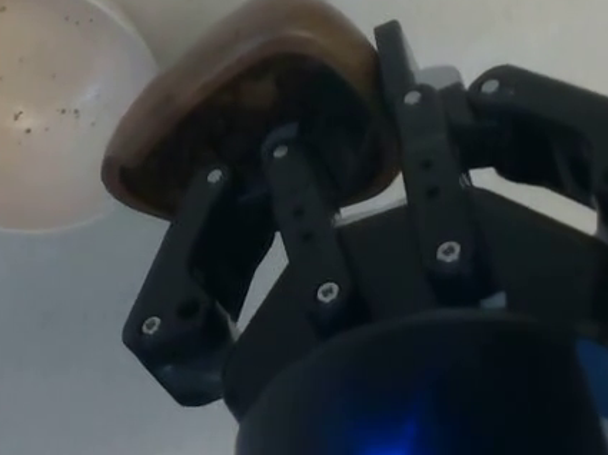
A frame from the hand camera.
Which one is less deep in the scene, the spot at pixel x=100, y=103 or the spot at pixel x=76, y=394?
The spot at pixel x=100, y=103
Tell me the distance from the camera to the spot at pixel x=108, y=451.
About 55.4 centimeters
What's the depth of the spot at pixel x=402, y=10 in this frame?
About 39.7 centimeters
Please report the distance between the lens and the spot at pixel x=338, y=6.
About 39.1 centimeters
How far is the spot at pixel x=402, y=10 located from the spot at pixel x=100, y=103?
About 14.4 centimeters
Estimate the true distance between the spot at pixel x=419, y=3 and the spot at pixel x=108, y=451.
About 34.0 centimeters
